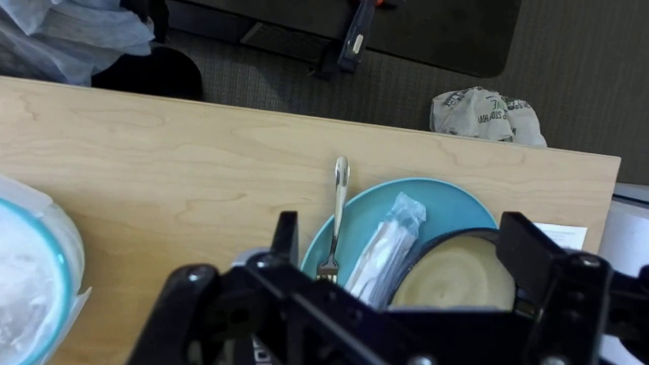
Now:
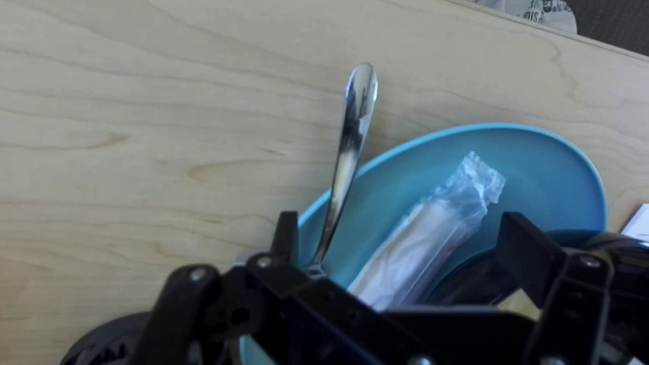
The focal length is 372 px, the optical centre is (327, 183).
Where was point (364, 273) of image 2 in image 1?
[358, 264]
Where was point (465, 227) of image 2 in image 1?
[409, 234]
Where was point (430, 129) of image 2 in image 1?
[381, 184]
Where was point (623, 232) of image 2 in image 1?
hidden
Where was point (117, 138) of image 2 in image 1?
[242, 194]
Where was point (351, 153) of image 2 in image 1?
[341, 195]
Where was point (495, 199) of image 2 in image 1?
[423, 218]
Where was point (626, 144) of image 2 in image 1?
[501, 186]
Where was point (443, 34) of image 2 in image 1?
[378, 141]
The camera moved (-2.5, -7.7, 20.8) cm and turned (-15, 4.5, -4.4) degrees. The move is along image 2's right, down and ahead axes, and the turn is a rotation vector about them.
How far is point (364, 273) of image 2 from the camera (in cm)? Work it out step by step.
In image 1: (358, 264)
Lens distortion: small
Without the rotation = (358, 264) rotated by (15, -4.5, 4.4) degrees = (326, 166)
Disparity in y = 166 − 273 = -107 px
Pixels from centre = 166 − 183 = -17 px
Depth = (focal length × move down − pixels from centre × move ahead) / disparity = (372 × (-7.7) − (-17) × 20.8) / (-107) = (-2864.4 − (-353.6)) / (-107) = -2510.8 / (-107) = 23.5 cm
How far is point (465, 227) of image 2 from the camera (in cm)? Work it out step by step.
In image 1: (409, 234)
Lens distortion: small
Without the rotation = (409, 234) rotated by (15, -4.5, 4.4) degrees = (378, 141)
Disparity in x = 378 − 465 = -87 px
Pixels from centre = 378 − 327 = 51 px
Depth = (focal length × move right − pixels from centre × move ahead) / disparity = (372 × (-2.5) − 51 × 20.8) / (-87) = (-930 − 1060.8) / (-87) = -1990.8 / (-87) = 22.9 cm
